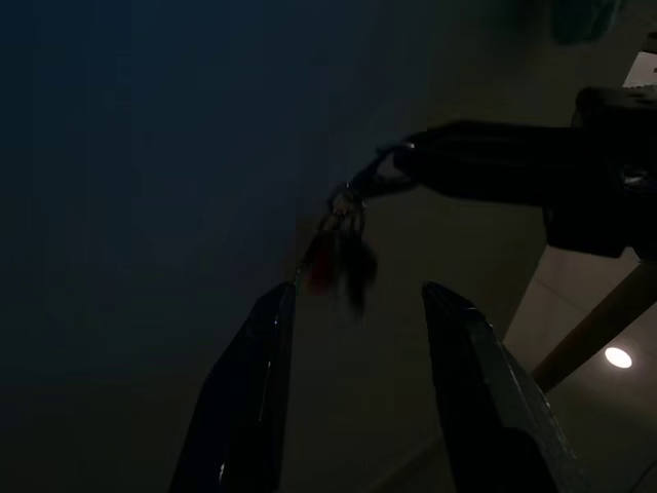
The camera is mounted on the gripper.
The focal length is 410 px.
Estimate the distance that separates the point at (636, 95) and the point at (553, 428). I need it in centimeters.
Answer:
14.6 cm.
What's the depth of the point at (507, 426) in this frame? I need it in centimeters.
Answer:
6.4 cm.
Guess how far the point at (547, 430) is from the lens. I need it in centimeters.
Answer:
6.4 cm.
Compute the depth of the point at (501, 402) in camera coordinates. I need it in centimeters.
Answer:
6.8 cm.
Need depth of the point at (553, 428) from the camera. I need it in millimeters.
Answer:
64 mm.
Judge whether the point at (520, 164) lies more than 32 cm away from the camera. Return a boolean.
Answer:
False
